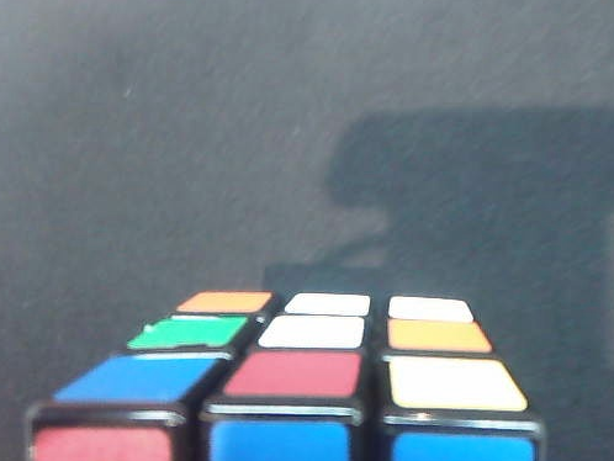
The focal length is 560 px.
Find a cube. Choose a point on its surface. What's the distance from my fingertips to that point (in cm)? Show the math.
Where the fingertips would meet: pixel (318, 407), depth ≈ 9.6 cm
Cube: pixel (118, 428), depth ≈ 6.6 cm
Ahead = object depth - fingertip depth = 6.6 - 9.6 = -3.0 cm
Right of the fingertips ≈ -2.1 cm
Down from the fingertips ≈ -0.9 cm
Straight-line distance = √(ahead² + right² + down²) = √((-3.0)² + (-2.1)² + (-0.9)²) = 3.8 cm
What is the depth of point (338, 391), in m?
0.07
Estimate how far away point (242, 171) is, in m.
0.16
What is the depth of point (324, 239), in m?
0.15
